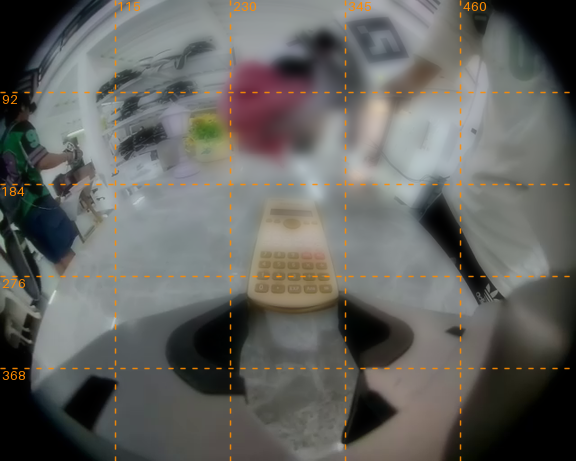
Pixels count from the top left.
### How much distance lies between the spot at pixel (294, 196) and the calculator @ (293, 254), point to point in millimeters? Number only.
149

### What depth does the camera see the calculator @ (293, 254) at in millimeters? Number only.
121

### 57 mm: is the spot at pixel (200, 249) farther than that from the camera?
yep

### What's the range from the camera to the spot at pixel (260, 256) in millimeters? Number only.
117

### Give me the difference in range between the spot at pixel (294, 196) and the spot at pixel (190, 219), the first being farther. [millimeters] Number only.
71

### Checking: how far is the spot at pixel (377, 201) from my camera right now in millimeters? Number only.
274

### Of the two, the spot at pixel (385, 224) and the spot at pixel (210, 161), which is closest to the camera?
spot at pixel (385, 224)

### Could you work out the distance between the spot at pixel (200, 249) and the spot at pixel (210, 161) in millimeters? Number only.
407

